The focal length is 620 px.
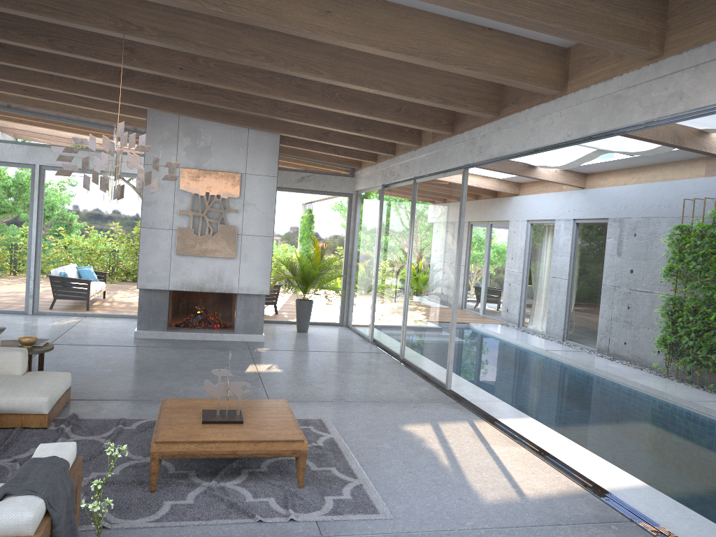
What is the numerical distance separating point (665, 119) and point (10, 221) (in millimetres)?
10708

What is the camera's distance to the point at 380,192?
35.2 ft

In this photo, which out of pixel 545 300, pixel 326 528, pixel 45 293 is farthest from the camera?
pixel 545 300

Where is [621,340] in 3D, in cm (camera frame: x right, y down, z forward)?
(459, 126, 1079)

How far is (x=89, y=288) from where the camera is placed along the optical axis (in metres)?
11.4

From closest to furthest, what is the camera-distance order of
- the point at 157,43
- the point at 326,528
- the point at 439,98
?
1. the point at 326,528
2. the point at 157,43
3. the point at 439,98

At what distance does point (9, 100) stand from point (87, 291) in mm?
3493

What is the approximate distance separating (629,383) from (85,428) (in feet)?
24.2

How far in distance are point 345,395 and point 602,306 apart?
20.9 ft

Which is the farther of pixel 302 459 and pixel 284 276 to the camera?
pixel 284 276

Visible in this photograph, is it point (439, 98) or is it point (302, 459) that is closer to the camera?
point (302, 459)

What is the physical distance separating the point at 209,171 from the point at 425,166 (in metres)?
3.45

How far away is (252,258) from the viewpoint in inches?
392

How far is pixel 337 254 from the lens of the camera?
12.5 m

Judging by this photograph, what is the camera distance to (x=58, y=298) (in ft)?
37.0

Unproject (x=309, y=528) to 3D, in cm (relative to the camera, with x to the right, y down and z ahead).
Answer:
(-30, 158, 378)

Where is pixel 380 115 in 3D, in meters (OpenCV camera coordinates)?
(0.26, -1.80, 7.28)

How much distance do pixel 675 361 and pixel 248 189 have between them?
7060mm

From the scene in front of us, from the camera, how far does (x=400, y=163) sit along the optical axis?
9601 mm

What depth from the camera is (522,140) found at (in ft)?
19.4

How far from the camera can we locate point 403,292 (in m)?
9.51

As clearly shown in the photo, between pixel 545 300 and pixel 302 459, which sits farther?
pixel 545 300

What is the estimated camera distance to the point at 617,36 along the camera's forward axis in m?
4.01
